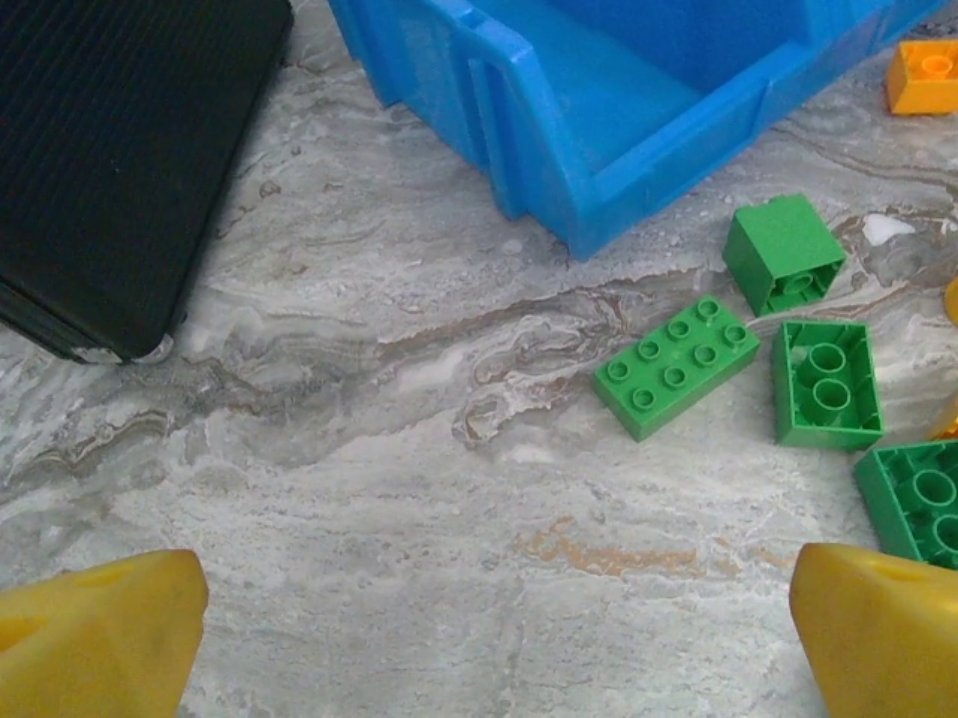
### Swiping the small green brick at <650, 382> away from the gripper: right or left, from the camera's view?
right

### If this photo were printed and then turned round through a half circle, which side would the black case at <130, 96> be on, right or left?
right

